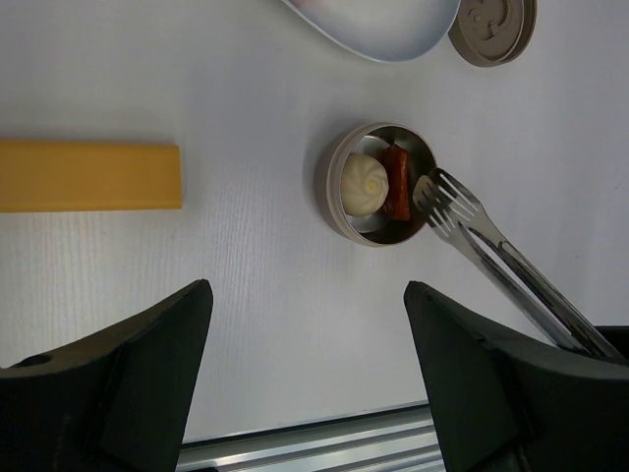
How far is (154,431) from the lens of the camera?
0.312 ft

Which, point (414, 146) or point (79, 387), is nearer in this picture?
point (79, 387)

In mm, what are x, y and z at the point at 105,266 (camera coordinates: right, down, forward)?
(-174, 23, 314)

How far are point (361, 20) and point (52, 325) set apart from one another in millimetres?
381

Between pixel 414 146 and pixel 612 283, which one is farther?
pixel 612 283

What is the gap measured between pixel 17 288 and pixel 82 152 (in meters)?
0.119

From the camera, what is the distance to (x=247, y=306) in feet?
1.205

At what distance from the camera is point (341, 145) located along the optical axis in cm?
34.0

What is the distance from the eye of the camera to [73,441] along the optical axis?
64 mm

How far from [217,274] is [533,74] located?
44.3 cm

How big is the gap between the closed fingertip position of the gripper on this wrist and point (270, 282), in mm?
229

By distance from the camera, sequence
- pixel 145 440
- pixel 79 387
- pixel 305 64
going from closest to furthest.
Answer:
1. pixel 79 387
2. pixel 145 440
3. pixel 305 64

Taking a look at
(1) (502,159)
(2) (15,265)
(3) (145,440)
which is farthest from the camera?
(1) (502,159)

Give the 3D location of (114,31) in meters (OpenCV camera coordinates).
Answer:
(-0.155, -0.160, 0.292)

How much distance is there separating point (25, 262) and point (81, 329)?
6.8 centimetres

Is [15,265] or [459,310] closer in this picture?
[459,310]

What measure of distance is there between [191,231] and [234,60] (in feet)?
0.502

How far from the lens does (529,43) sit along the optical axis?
0.456 m

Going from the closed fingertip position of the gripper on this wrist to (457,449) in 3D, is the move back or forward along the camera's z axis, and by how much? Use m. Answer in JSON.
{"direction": "back", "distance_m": 0.051}

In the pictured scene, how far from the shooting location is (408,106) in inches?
15.91

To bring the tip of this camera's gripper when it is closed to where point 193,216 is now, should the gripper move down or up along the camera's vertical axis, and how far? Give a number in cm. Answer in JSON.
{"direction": "up", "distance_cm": 3.9}

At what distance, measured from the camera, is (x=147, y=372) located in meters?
0.091

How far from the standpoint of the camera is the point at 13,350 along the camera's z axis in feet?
0.976

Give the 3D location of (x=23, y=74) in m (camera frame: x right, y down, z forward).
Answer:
(-0.212, -0.119, 0.274)

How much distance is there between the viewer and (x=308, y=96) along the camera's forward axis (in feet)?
1.182

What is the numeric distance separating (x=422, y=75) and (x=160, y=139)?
273 mm

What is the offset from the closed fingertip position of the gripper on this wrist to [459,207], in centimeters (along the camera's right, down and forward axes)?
(11.8, -4.5, 16.0)
